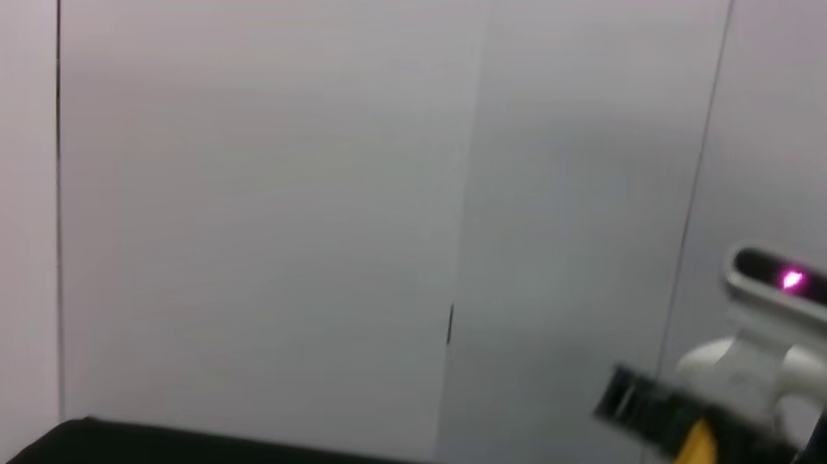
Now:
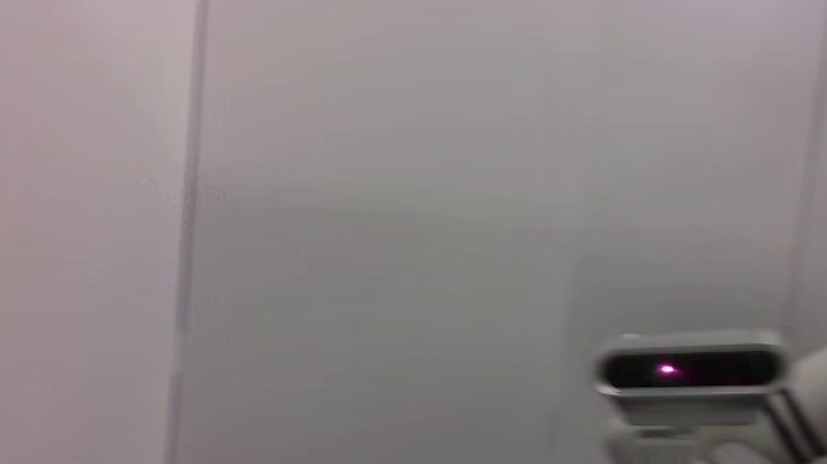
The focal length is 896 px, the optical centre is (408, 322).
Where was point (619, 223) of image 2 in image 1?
[521, 120]
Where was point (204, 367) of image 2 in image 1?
[93, 258]
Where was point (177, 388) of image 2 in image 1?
[65, 279]
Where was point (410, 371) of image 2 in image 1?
[307, 267]
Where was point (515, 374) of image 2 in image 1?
[412, 272]
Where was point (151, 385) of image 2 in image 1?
[34, 281]
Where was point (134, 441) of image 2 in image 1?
[20, 339]
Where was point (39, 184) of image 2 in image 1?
out of view
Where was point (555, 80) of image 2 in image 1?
out of view
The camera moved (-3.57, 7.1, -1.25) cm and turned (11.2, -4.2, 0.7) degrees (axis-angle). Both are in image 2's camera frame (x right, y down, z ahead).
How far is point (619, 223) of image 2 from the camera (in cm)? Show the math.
Same point in image 1: (521, 120)
Lens distortion: small
Without the rotation = (521, 120) rotated by (-11.2, 4.2, -0.7) degrees = (584, 296)
Disparity in y = 296 - 223 = 73 px
Pixels from centre = 296 - 322 = -26 px
Depth = (focal length * move down - pixels from centre * move ahead) / disparity = (896 * 7.1 - (-26) * (-1.25)) / 73 = (6361.6 - 32.5) / 73 = 6329.1 / 73 = 86.7 cm
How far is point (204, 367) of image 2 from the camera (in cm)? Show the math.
Same point in image 1: (93, 258)
Lens distortion: small
Without the rotation = (93, 258) rotated by (-11.2, 4.2, -0.7) degrees = (164, 437)
Disparity in y = 437 - 367 = 70 px
Pixels from centre = 437 - 322 = 115 px
Depth = (focal length * move down - pixels from centre * move ahead) / disparity = (896 * 7.1 - 115 * (-1.25)) / 70 = (6361.6 - (-143.75)) / 70 = 6505.35 / 70 = 92.9 cm
